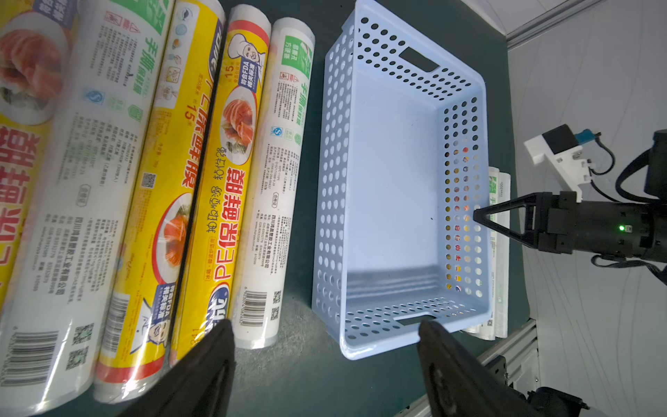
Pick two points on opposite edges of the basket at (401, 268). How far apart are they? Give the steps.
True span ≈ 33.5 cm
Edges: (399, 347), (414, 29)
Span in pixels = √((414 - 399)² + (347 - 29)²) = 318 px
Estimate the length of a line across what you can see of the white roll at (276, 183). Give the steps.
True span ≈ 4.3 cm
Edges: (249, 180), (296, 186)
Span in pixels = √((296 - 249)² + (186 - 180)²) = 47 px
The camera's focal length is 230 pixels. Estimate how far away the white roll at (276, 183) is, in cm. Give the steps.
Depth = focal length · true span / span in pixels = 230 · 4.3 / 47 = 21.0 cm
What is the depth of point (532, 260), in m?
0.638
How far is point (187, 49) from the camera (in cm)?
18.6
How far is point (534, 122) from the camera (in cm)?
61.7
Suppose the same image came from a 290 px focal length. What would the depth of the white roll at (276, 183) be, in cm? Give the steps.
Depth = focal length · true span / span in pixels = 290 · 4.3 / 47 = 26.5 cm
